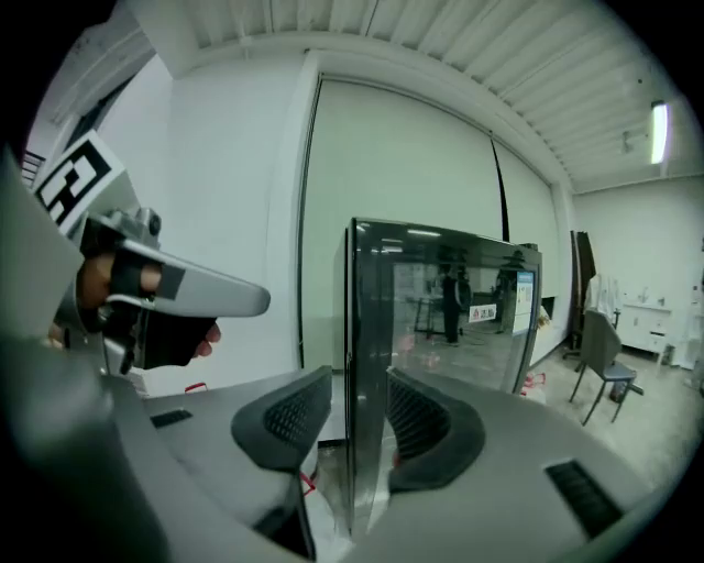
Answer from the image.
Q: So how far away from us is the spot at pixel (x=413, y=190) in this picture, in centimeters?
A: Seen from the camera, the spot at pixel (x=413, y=190) lies at a depth of 90.8 cm.
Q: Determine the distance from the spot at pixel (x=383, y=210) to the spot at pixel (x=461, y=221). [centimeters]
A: The direct distance between the spot at pixel (x=383, y=210) and the spot at pixel (x=461, y=221) works out to 61.1 cm.
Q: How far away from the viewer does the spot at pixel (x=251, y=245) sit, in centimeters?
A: From the viewpoint of this photo, the spot at pixel (x=251, y=245) is 60.0 cm away.
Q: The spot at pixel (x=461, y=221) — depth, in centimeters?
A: The spot at pixel (x=461, y=221) sits 101.5 cm from the camera.
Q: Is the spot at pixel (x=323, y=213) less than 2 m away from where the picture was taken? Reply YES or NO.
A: YES
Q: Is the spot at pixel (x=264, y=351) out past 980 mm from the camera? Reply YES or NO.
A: NO
